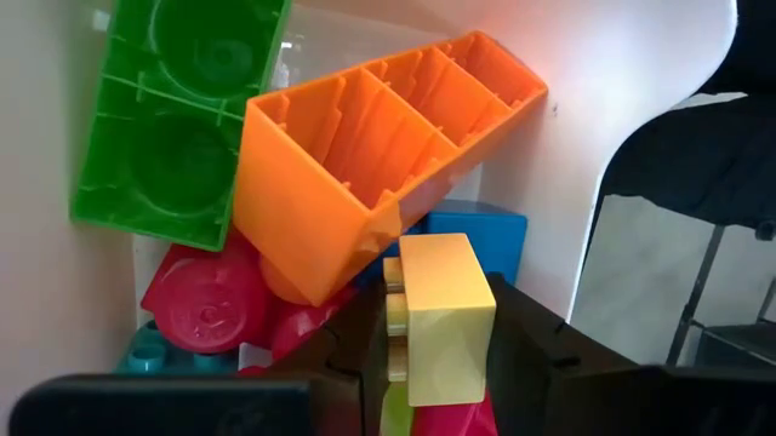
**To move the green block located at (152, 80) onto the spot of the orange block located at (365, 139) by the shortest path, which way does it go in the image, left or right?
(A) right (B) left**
(A)

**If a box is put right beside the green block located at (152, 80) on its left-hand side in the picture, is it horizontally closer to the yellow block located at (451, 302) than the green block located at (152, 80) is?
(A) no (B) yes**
(A)

